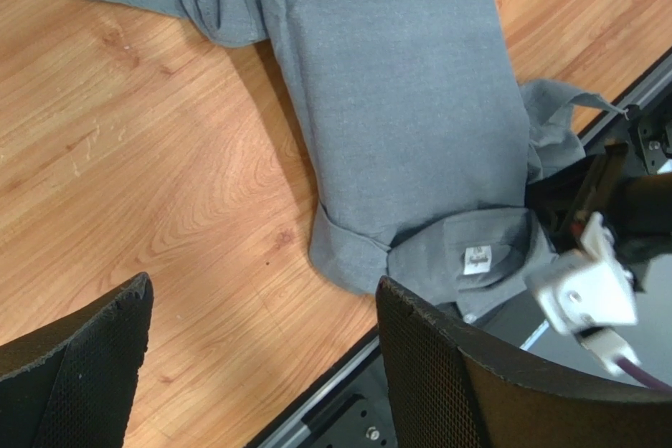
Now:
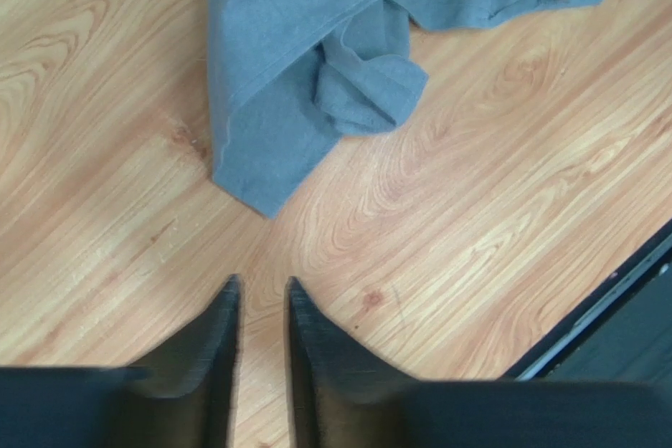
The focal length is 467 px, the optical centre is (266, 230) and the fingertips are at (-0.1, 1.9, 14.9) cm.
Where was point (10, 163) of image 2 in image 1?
out of view
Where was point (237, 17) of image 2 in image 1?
out of view
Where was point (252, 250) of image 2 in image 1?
[176, 174]
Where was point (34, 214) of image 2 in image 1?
out of view
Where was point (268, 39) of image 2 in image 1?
out of view
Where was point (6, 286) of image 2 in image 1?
out of view
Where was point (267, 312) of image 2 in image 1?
[184, 240]
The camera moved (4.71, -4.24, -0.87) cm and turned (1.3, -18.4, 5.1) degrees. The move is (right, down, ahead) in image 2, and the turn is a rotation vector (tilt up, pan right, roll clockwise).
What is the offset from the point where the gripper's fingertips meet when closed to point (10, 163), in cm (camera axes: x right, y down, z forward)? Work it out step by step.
Same point in image 1: out of view, so can't triangulate
Depth by eye: about 29.6 cm
Right of the camera: about -16.4 cm
Down from the camera: about -4.3 cm
From the fingertips = (right, down, depth) - fingertips = (-16.4, -4.3, 29.6) - (-0.1, 1.9, 14.9) = (-16.3, -6.2, 14.7) cm
Is that point where the fingertips would close? no
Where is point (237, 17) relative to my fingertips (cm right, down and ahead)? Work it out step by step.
Same point in image 1: out of view, so can't triangulate
Depth by eye: about 29.4 cm
Right of the camera = (x - centre x) * depth / focal length = (237 - 266) * 29.4 / 467 = -1.8 cm
Down from the camera = (y - centre y) * depth / focal length = (17 - 230) * 29.4 / 467 = -13.4 cm
From the fingertips = (right, down, depth) - fingertips = (-1.8, -13.4, 29.4) - (-0.1, 1.9, 14.9) = (-1.7, -15.3, 14.5) cm
Is that point where the fingertips would close? no
